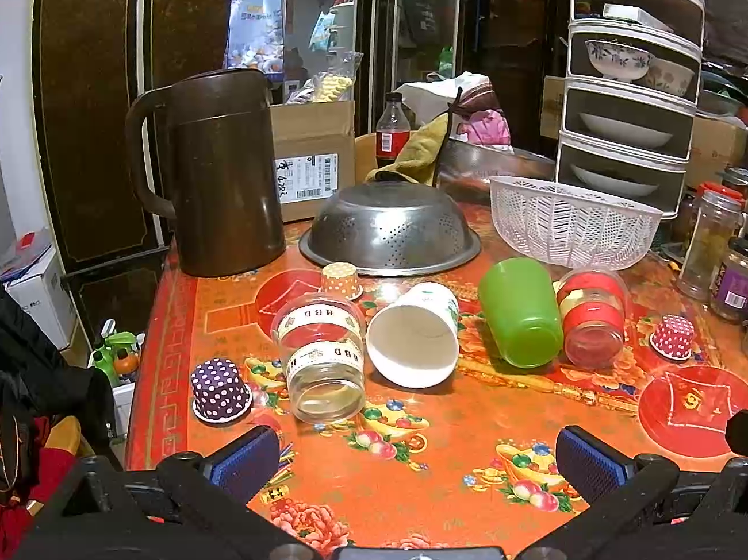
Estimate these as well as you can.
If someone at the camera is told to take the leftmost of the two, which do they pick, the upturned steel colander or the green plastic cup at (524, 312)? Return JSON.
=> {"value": "the upturned steel colander"}
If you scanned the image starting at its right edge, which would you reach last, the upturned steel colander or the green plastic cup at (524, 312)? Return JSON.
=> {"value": "the upturned steel colander"}
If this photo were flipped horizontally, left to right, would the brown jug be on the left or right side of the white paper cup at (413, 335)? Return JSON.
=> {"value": "right"}
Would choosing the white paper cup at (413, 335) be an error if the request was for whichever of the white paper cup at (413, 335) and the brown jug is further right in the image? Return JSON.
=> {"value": "no"}
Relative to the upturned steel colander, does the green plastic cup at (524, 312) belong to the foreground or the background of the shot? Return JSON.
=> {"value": "the foreground"}
